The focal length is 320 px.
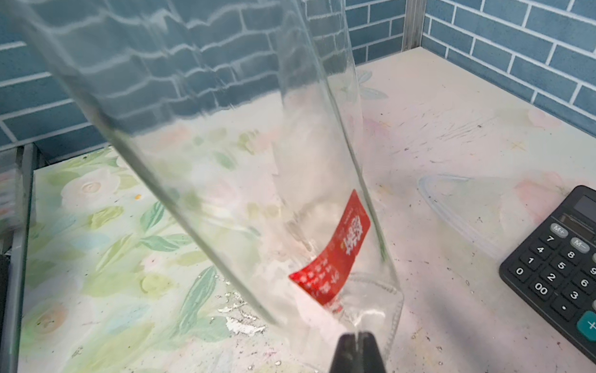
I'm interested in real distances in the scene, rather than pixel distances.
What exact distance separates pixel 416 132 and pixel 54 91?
527 millimetres

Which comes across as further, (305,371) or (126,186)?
(126,186)

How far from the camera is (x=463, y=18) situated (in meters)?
0.608

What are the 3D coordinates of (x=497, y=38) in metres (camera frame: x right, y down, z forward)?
(0.388, -0.268, 0.559)

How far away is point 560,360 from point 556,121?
37.8 centimetres

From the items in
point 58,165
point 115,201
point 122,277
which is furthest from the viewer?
point 58,165

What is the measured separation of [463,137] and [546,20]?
248mm

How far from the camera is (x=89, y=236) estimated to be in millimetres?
408

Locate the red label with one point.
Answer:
(333, 258)

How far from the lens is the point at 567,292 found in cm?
27.3

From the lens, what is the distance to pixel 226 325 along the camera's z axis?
0.317 metres

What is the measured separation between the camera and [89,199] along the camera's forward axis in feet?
1.472

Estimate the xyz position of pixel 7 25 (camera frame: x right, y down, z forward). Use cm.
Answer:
(-34.8, -18.6, 44.5)

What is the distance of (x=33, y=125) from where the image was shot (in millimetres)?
524

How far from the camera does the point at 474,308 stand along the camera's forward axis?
294 mm

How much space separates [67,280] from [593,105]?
0.742m

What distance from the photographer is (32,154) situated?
520 millimetres

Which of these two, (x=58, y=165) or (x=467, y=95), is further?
(x=467, y=95)
